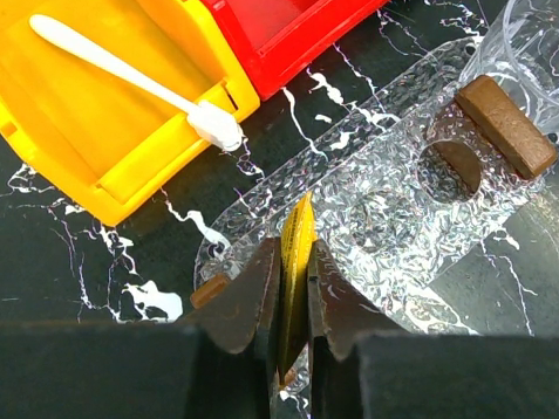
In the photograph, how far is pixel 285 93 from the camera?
1.040 ft

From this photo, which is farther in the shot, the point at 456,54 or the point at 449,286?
the point at 456,54

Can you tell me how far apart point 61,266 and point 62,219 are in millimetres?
30

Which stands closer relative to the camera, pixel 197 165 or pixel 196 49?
pixel 196 49

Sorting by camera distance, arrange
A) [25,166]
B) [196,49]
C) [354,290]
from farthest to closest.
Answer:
[25,166] → [196,49] → [354,290]

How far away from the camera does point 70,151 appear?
29.1cm

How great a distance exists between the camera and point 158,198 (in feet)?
0.996

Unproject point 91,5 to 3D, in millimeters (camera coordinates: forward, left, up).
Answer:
(325, 134, 146)

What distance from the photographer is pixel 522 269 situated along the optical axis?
0.297 metres

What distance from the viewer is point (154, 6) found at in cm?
28.4

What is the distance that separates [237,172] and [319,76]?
9.0 cm

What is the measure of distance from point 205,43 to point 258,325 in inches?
8.30

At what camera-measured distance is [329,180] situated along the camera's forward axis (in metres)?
0.234

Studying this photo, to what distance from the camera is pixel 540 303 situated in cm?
29.4

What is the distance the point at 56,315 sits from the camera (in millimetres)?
291

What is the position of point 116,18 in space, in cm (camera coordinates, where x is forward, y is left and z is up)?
(32.3, 11.6, 13.6)

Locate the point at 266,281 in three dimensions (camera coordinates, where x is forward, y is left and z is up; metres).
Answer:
(0.104, 0.003, -0.016)

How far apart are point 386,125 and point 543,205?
12.1 cm

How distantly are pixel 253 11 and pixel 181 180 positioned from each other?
5.29 inches

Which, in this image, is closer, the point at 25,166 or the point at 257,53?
the point at 257,53

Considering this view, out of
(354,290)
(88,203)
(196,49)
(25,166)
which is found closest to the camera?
(354,290)

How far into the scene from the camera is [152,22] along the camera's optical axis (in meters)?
0.321

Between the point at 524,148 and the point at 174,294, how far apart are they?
220mm
